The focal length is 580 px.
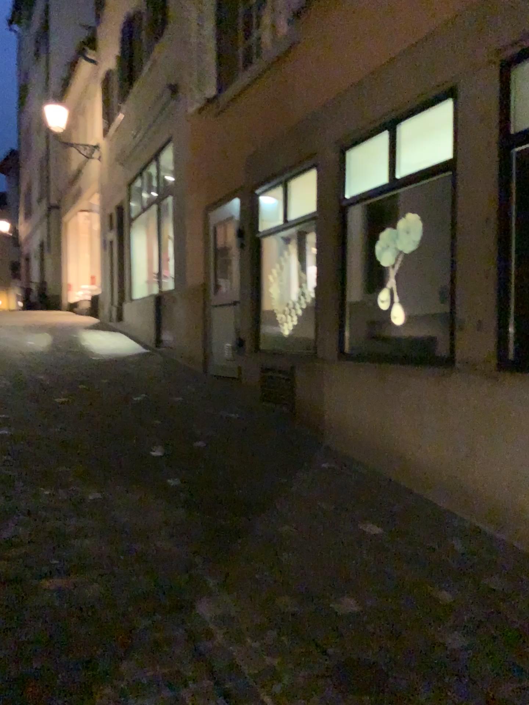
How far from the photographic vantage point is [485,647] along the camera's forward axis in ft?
6.79

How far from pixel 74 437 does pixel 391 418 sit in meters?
2.26

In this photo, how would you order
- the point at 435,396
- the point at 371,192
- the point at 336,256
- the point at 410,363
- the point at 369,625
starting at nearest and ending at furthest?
the point at 369,625 → the point at 435,396 → the point at 410,363 → the point at 371,192 → the point at 336,256

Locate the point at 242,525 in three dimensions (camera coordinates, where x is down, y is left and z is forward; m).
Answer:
(0.93, 0.11, 2.99)

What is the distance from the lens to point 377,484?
360 cm

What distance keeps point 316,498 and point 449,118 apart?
7.66 ft

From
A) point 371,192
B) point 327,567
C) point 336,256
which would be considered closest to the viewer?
point 327,567

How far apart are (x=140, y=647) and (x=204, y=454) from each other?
2.10 meters

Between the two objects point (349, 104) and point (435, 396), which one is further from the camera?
point (349, 104)

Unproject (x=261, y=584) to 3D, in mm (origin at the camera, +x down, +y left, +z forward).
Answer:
(1004, 7, 2441)

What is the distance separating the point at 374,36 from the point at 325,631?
3.64 meters

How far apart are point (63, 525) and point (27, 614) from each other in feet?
2.48

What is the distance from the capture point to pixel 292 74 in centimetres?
480

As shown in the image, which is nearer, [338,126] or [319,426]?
[338,126]

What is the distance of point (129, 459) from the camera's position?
3.89 metres

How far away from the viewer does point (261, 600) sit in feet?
7.61

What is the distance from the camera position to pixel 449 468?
10.7 ft

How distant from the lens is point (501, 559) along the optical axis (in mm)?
2682

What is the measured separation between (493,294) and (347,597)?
5.50 feet

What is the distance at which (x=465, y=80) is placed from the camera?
3191 mm

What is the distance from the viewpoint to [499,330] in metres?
2.97

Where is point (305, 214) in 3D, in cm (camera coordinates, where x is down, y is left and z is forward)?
(-107, -35, 480)

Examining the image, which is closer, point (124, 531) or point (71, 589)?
point (71, 589)
